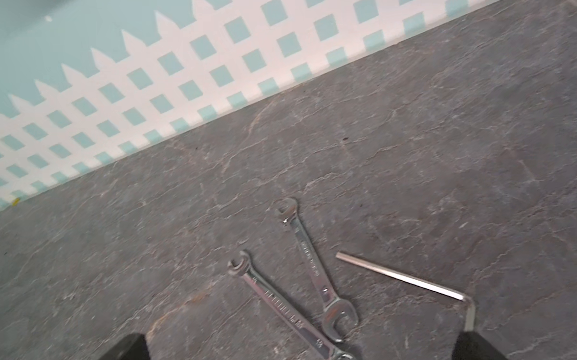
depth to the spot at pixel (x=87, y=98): 0.550 meters
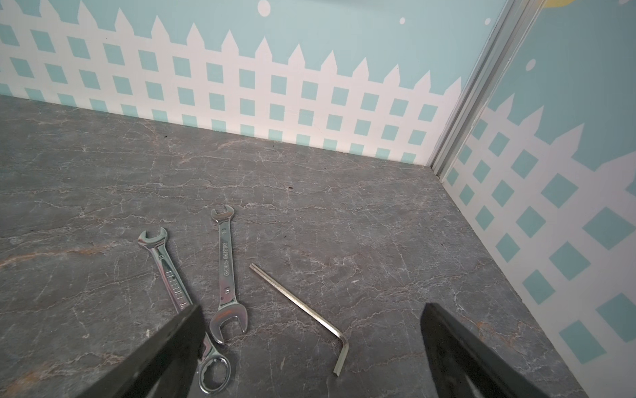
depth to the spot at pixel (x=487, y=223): 0.387 meters
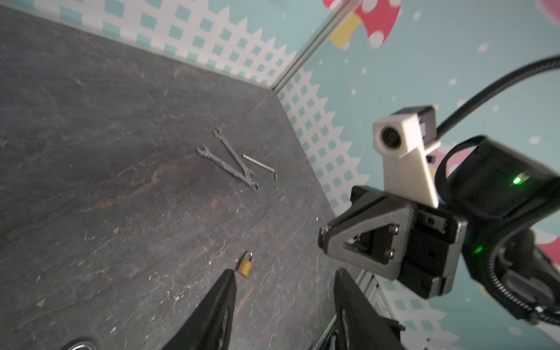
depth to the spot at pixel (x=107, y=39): 0.398 meters
